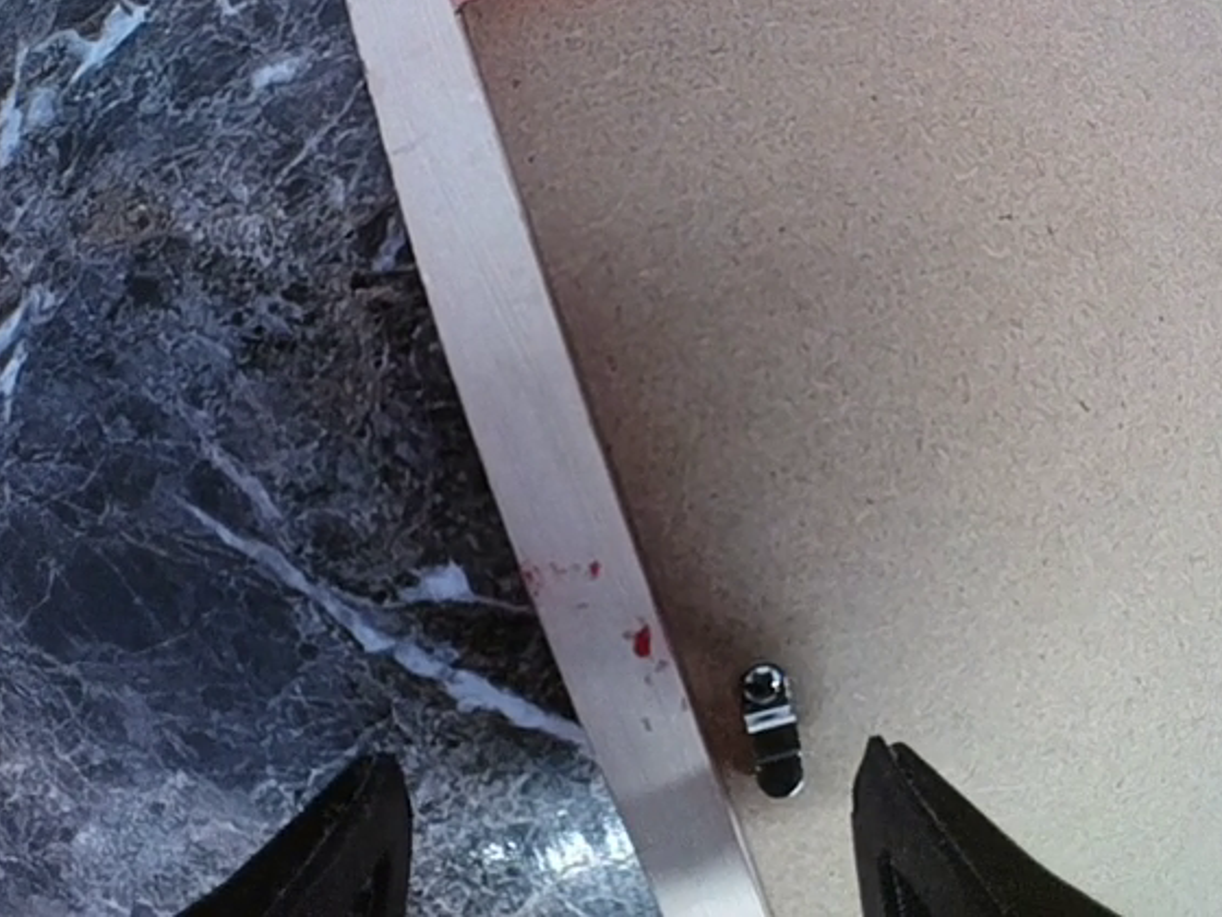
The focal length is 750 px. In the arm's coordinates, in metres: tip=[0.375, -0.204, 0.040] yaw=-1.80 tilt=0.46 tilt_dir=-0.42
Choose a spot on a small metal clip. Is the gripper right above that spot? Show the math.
Small metal clip: at (769, 704)
Where the gripper would land: (628, 769)
Gap right in the image ≈ 0.022 m
Gap up in the image ≈ 0.007 m
Image right, in the arm's axes = (cos(yaw), sin(yaw)) = (cos(-1.80), sin(-1.80)) = (-0.227, -0.974)
Image up, in the arm's axes = (-sin(yaw), cos(yaw)) = (0.974, -0.227)
Move = gap right × image right + gap up × image up = 0.022 × (-0.227, -0.974) + 0.007 × (0.974, -0.227) = (0.002, -0.023) m
Goal = tip + move = (0.375, -0.204) + (0.002, -0.023) = (0.377, -0.227) m
Length of the move = √(0.002² + (-0.023)²) = 0.023 m
Lined up (within 0.02 m)? 0.023 ≥ 0.02, so no
